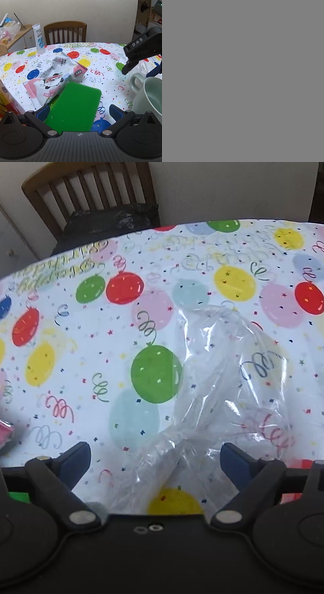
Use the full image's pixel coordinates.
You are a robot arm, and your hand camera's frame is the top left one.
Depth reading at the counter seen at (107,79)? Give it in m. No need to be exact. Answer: 0.24m.
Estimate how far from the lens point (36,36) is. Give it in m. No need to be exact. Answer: 0.28m.
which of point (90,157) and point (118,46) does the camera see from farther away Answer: Point (118,46).
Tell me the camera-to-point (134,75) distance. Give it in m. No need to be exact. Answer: 0.16m.
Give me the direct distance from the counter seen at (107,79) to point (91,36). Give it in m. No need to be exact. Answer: 0.95m.
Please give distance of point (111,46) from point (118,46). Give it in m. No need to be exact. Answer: 0.04m.
